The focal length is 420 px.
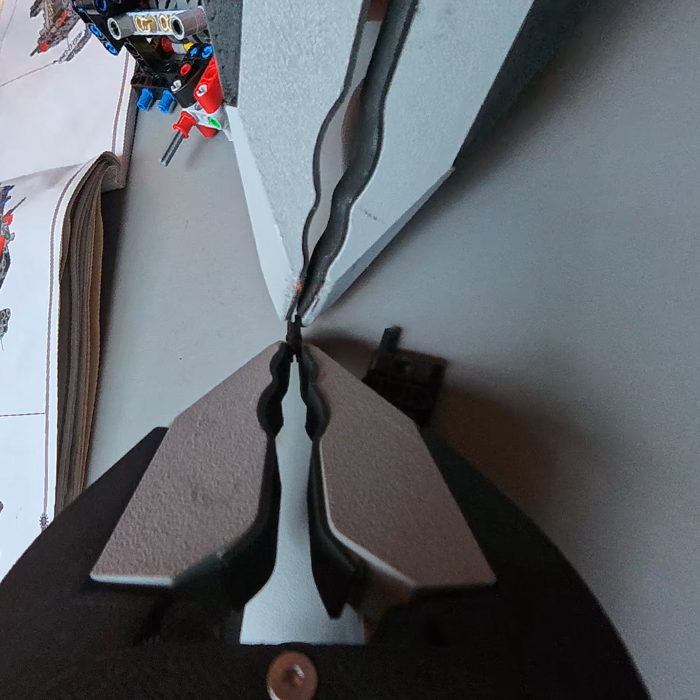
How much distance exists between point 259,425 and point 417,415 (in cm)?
5.8

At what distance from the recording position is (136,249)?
0.192m

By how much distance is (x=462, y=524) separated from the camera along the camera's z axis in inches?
2.91

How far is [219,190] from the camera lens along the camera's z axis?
0.617ft

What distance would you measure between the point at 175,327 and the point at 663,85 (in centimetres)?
18.5

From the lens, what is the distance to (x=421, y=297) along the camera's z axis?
150 millimetres

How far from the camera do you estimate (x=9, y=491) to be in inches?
6.32

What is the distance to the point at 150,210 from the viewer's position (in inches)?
7.72

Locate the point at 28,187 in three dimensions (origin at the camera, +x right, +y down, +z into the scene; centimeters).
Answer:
(-16.1, -8.0, 19.7)

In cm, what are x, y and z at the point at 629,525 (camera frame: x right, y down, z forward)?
(7.3, 4.7, 11.7)

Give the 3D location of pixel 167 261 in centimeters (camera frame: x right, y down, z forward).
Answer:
(-8.4, -3.9, 18.5)

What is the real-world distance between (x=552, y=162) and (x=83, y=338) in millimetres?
193

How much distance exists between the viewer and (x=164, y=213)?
19.3 centimetres

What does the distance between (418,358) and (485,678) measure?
0.101m

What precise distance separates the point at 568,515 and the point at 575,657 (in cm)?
7.1

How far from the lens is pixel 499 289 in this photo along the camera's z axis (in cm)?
14.4

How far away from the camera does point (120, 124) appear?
8.36 inches
